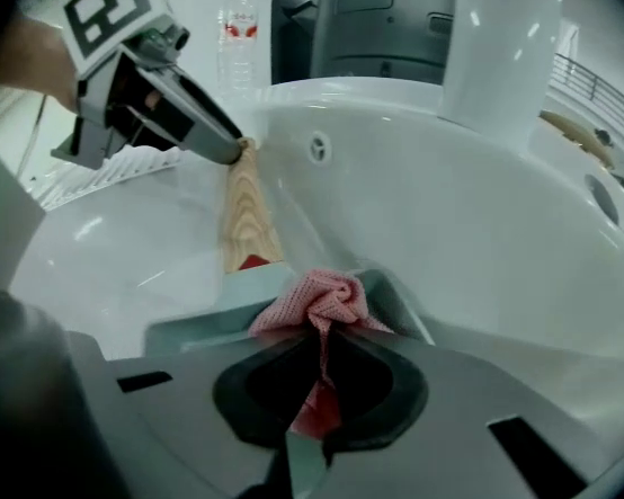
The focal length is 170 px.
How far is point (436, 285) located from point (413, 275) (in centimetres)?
1.5

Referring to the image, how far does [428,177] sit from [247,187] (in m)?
0.123

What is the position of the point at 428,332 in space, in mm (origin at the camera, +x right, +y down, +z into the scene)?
(77, 58, 94)

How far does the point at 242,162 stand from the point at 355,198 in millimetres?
106

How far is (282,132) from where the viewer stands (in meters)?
0.143

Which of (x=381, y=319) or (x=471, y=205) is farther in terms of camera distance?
(x=381, y=319)

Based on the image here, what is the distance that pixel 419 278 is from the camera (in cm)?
8.9

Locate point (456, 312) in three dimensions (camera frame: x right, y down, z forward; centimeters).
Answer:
(8.1, 3.8, 7.5)

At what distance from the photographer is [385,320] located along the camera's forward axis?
0.121m

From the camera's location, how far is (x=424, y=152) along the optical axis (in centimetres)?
6.2

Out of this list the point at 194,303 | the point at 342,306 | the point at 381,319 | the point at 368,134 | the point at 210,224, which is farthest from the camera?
the point at 210,224

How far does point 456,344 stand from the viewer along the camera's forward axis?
0.257ft

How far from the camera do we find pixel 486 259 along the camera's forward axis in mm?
55

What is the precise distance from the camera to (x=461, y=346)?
0.249ft

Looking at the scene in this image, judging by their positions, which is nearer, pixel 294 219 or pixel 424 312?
pixel 424 312

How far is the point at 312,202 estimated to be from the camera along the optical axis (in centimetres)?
14.6

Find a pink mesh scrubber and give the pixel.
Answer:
(319, 304)

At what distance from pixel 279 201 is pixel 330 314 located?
130 mm
